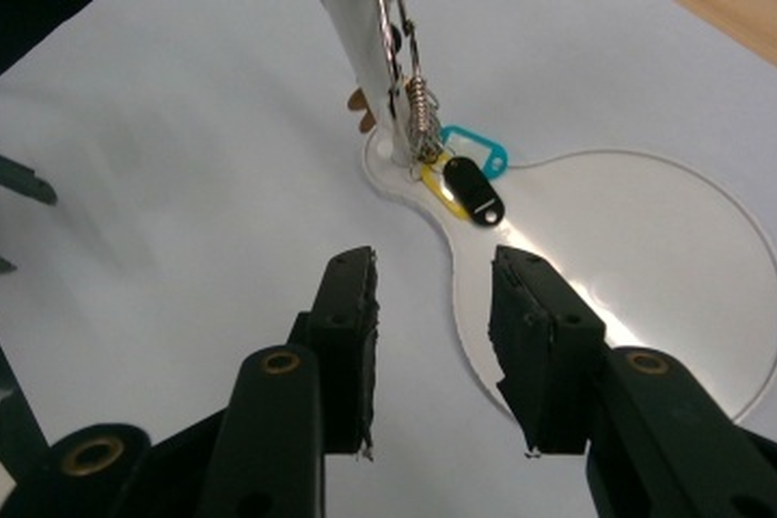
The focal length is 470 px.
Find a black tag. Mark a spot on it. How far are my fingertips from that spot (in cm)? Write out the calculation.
Where the fingertips would meet: at (431, 286), depth ≈ 11.2 cm
Black tag: at (467, 180), depth ≈ 28.8 cm
Forward = object depth − fingertip depth = 28.8 − 11.2 = 17.6 cm
Right of the fingertips ≈ 3.6 cm
Down from the fingertips ≈ -5.4 cm
Straight-line distance = √(forward² + right² + down²) = √(17.6² + 3.6² + (-5.4)²) = 18.8 cm
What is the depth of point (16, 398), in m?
0.410
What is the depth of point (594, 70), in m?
0.297
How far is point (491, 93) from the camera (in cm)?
30.8
